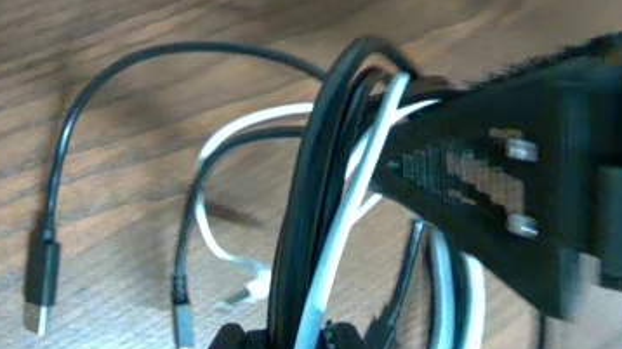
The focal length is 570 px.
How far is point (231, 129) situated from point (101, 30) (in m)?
0.080

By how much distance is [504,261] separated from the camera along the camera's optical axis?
15.9 cm

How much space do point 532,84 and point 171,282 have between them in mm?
198

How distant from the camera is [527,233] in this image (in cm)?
15.0

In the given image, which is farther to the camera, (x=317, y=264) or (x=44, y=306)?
(x=44, y=306)

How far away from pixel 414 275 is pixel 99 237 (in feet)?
0.582

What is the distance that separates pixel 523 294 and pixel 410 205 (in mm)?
44

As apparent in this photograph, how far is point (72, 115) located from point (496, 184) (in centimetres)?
19.4

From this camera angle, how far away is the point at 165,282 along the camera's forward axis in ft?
0.897

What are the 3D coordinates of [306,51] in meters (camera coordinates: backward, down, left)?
(-0.315, -0.069, 0.003)

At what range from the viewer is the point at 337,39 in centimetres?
32.4

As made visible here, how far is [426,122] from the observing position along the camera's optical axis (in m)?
0.168

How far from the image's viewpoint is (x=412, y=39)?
0.347 m

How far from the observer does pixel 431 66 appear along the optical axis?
35.1 centimetres

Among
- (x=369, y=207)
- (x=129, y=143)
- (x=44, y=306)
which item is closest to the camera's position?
(x=44, y=306)

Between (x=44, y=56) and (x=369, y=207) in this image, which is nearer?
(x=44, y=56)

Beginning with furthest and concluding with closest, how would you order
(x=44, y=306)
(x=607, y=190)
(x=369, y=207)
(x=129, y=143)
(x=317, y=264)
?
(x=369, y=207) → (x=129, y=143) → (x=44, y=306) → (x=607, y=190) → (x=317, y=264)

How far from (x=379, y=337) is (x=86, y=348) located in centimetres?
15.6

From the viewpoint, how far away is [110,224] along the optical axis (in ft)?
0.867

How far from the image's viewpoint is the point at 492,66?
0.373 meters

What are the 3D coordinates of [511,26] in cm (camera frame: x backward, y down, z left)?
(-38.2, -10.0, -13.5)

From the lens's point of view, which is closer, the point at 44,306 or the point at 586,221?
the point at 586,221

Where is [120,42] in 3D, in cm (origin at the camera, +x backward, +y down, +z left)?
(-27.2, -6.5, 9.4)
